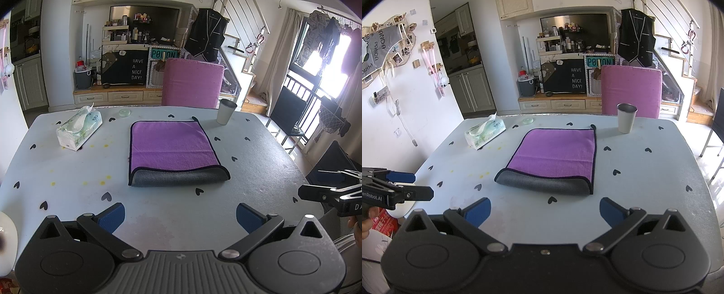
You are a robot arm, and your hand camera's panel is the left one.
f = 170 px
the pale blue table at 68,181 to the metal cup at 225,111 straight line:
25.9 inches
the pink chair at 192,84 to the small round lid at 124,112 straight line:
59.4 inches
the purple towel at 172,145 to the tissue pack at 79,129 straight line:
12.9 inches
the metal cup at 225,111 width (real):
2.6 inches
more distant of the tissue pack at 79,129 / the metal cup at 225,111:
The metal cup
